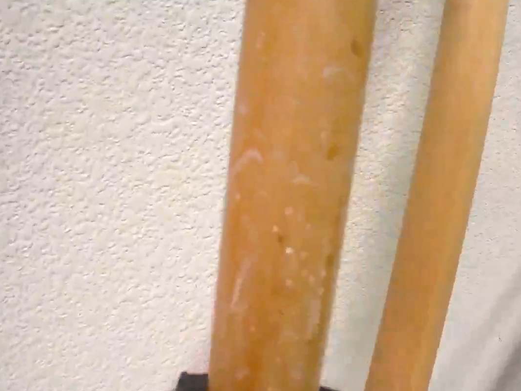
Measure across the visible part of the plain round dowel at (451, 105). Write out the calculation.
Actual span ≈ 2.8 cm
Edges: (428, 101), (489, 112)
Span in the image = √((489 - 428)² + (112 - 101)²) = 62 px
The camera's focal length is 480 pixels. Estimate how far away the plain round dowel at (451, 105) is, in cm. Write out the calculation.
Distance = focal length · actual span / span in the image = 480 · 2.8 / 62 = 21.7 cm
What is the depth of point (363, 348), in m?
0.375
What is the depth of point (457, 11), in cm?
21.0
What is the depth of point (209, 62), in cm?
22.5
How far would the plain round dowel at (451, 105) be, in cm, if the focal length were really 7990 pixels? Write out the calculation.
Distance = focal length · actual span / span in the image = 7990 · 2.8 / 62 = 360.8 cm
